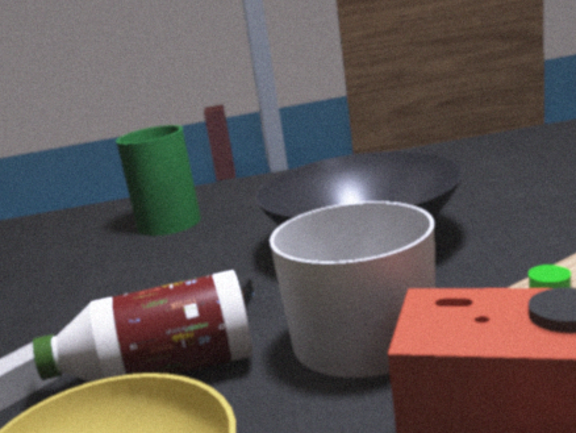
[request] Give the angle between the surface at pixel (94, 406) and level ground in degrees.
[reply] 64
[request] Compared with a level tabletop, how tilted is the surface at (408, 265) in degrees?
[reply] 88
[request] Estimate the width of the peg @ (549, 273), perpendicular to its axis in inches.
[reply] 1
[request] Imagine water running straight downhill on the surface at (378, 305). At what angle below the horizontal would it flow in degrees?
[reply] 87
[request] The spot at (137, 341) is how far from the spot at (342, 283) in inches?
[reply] 6
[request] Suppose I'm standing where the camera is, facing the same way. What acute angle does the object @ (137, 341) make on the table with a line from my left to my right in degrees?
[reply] 13
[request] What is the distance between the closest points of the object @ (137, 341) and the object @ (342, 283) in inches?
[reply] 1
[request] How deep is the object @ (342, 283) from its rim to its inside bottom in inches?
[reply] 3
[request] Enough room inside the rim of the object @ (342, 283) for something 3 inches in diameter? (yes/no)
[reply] yes
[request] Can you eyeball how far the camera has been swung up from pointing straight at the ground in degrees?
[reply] 71
